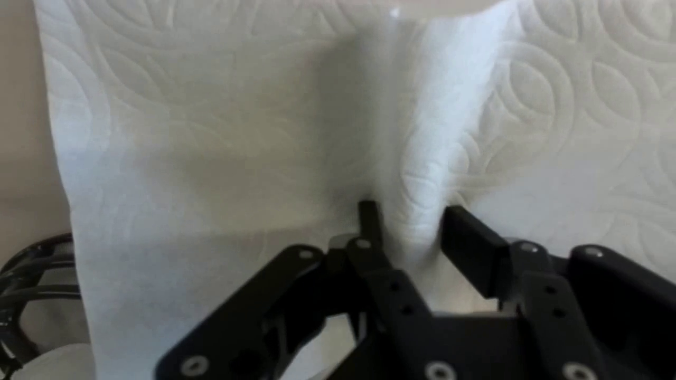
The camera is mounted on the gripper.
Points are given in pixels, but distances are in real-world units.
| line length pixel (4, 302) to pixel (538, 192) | 24.4 centimeters |
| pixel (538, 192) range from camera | 15.3 centimeters |
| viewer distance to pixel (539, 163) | 14.6 centimeters |
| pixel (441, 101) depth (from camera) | 12.8 centimeters |
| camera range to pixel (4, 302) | 18.3 centimeters |
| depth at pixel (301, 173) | 15.0 centimeters |
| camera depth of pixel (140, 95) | 14.3 centimeters |
